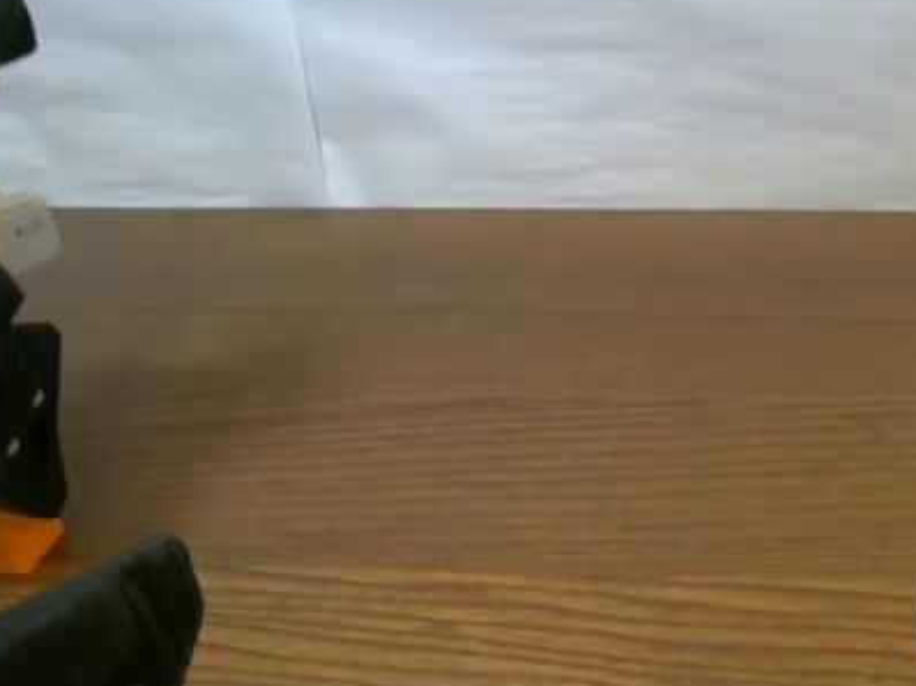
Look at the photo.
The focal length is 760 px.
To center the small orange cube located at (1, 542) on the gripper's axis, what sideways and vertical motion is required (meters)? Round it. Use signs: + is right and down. (-0.23, 0.14)
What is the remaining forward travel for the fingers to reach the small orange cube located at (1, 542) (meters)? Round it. 0.16
